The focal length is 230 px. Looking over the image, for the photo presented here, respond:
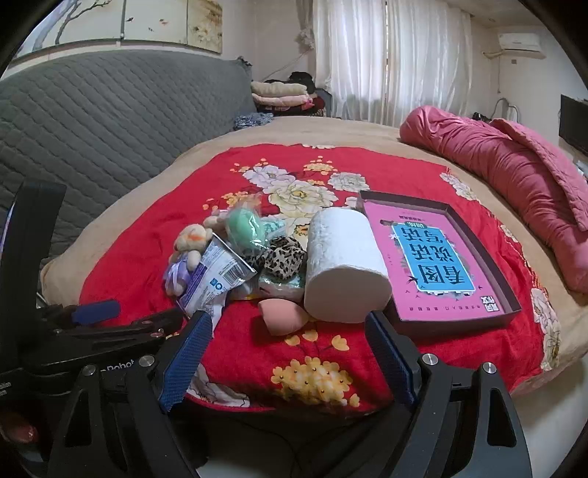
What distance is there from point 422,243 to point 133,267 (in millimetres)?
481

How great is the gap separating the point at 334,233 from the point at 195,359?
196mm

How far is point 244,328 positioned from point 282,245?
4.44 inches

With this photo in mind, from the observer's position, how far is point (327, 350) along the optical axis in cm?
21.9

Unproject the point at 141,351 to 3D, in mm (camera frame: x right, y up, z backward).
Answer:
(-77, -52, -91)

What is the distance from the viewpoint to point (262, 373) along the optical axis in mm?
208

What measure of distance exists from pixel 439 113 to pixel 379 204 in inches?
39.95

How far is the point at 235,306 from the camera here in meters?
0.262

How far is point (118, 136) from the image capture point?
513 mm

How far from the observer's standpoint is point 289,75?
7.213 feet

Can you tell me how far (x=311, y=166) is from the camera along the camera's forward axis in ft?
2.080

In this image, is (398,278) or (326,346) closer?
(326,346)

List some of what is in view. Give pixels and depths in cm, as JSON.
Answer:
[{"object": "pink book", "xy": [437, 257], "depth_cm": 31.6}]

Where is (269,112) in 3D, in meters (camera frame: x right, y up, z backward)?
(-0.183, 1.253, -1.758)

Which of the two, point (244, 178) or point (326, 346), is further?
point (244, 178)

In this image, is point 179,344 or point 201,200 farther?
point 201,200

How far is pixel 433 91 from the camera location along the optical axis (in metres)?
1.935

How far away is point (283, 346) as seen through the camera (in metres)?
0.224
